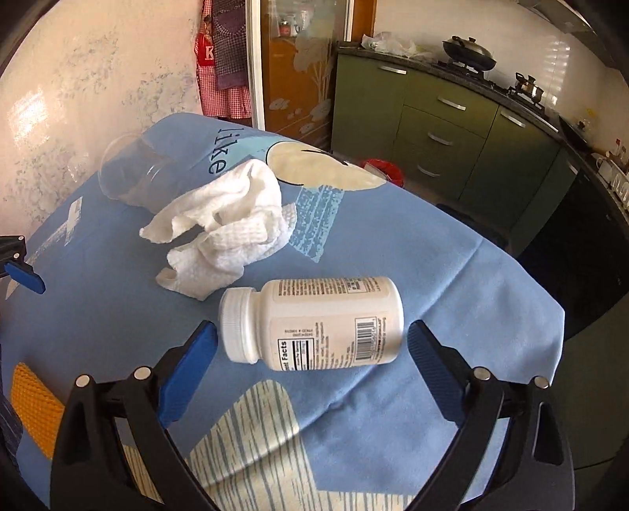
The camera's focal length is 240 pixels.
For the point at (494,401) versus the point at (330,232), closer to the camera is the point at (494,401).
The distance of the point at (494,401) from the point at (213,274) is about 6.2 in.
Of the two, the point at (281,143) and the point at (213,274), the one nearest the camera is the point at (213,274).
